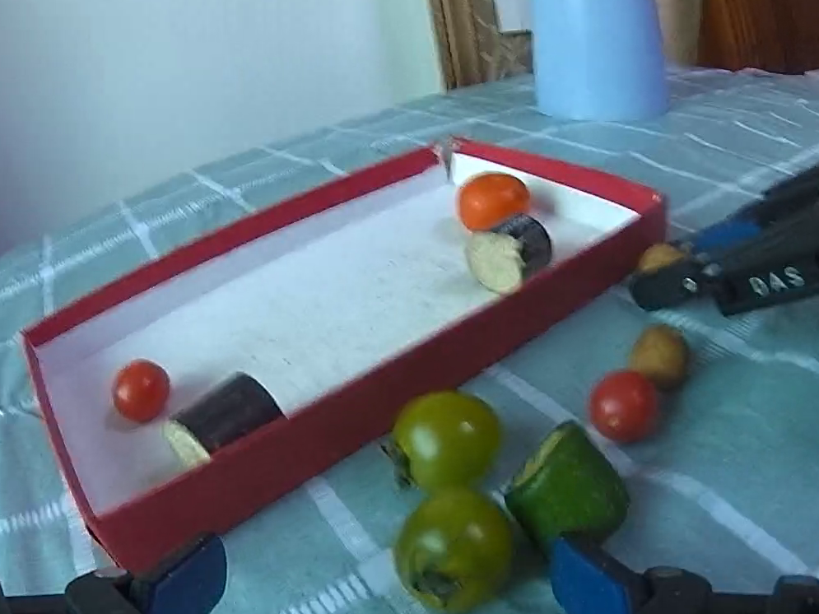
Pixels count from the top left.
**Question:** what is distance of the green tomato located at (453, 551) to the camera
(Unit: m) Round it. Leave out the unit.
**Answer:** 0.16

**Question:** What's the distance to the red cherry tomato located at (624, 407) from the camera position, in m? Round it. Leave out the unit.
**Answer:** 0.20

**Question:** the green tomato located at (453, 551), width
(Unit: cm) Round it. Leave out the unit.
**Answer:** 3

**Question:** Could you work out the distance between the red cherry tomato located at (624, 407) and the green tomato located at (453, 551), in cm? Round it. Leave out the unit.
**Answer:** 9

